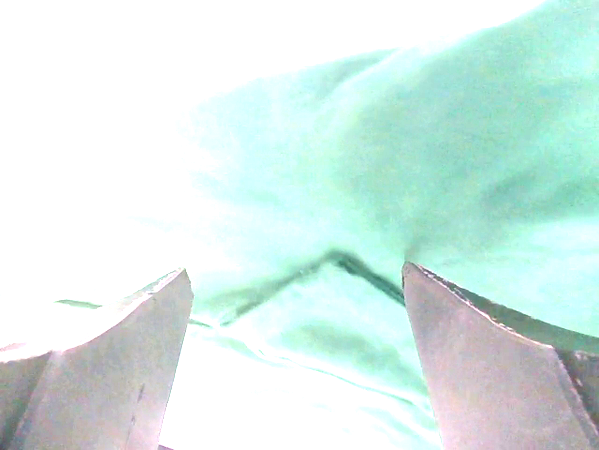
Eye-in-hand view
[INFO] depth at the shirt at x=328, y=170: 15.8 cm
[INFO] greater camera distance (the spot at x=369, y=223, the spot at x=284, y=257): the spot at x=284, y=257
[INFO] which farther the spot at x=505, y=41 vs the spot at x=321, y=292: the spot at x=321, y=292
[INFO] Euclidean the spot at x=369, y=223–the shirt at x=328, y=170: 3.1 cm
